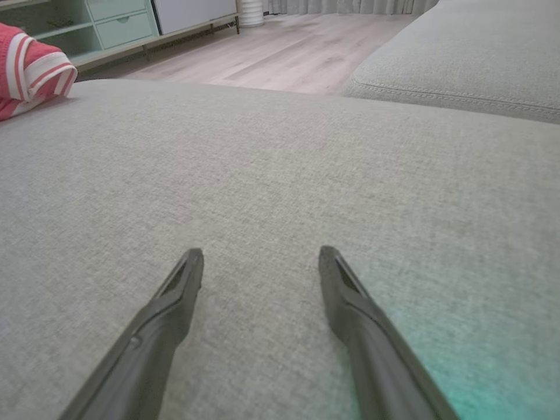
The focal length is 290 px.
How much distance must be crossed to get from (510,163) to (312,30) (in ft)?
9.428

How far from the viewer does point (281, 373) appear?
78mm

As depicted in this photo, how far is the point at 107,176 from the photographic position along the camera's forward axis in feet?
0.551

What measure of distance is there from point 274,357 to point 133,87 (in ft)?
1.197

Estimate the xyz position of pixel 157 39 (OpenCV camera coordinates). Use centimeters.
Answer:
(-86.2, -119.9, 203.0)

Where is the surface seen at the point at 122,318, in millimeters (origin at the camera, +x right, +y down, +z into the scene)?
(-56, 38, 95)

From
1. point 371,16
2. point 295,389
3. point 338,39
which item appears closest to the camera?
point 295,389

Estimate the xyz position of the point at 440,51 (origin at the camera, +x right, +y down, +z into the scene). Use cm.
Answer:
(22.7, -22.5, 43.9)

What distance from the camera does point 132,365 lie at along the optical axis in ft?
0.188

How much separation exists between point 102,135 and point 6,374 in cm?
18.7

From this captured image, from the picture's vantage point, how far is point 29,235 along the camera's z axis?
133mm

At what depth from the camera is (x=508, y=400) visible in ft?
0.233

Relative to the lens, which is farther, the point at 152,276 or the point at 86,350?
the point at 152,276

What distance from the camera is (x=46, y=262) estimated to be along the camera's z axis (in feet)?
0.387

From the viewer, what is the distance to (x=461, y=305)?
9.2cm

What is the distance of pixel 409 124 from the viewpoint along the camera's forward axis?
0.202 m

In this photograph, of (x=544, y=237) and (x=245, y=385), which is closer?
(x=245, y=385)

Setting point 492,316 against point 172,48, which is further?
point 172,48

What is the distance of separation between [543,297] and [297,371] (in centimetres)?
8.2

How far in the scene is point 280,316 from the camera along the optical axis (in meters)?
0.092

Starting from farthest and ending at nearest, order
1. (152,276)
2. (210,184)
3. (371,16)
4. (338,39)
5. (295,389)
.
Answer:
(371,16), (338,39), (210,184), (152,276), (295,389)

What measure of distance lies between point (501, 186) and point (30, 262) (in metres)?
0.218

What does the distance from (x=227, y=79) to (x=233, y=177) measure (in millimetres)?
1705
